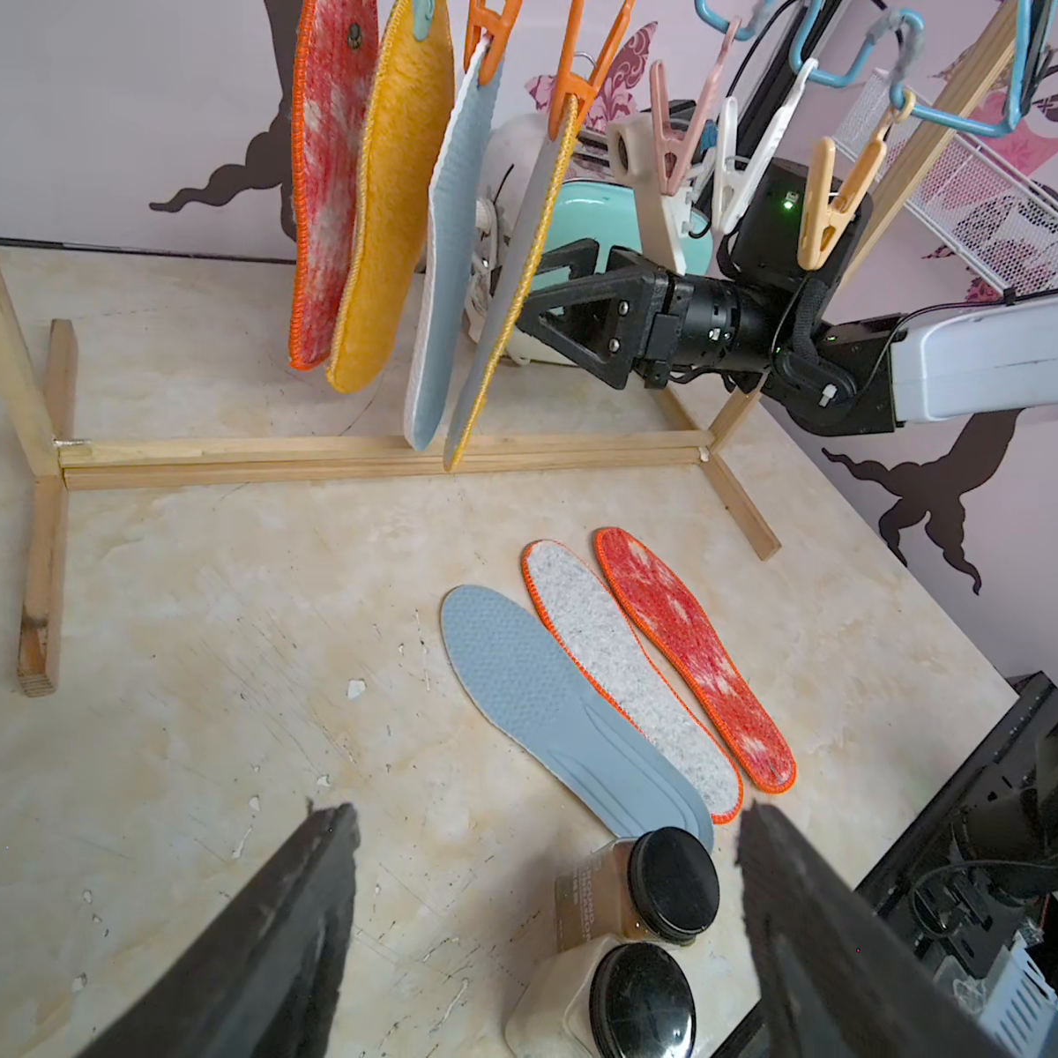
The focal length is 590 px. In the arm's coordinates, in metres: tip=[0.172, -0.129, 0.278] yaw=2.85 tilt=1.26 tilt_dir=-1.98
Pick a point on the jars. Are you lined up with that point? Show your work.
Jars: pixel (674, 883)
Going straight down, the gripper lands at: (336, 1023)
Offset right in the picture ≈ 0.131 m
Offset up in the picture ≈ 0.044 m
Picture right, in the arm's axes = (cos(yaw), sin(yaw)) = (cos(2.85), sin(2.85)) = (-0.958, 0.287)
Picture up, in the arm's axes = (-sin(yaw), cos(yaw)) = (-0.287, -0.958)
Move = offset right × picture right + offset up × picture up = 0.131 × (-0.958, 0.287) + 0.044 × (-0.287, -0.958) = (-0.138, -0.005) m
Goal = tip + move = (0.172, -0.129) + (-0.138, -0.005) = (0.034, -0.134) m
Distance to move = √((-0.138)² + (-0.005)²) = 0.138 m
Lined up (within 0.02 m)? 0.138 ≥ 0.02, so no
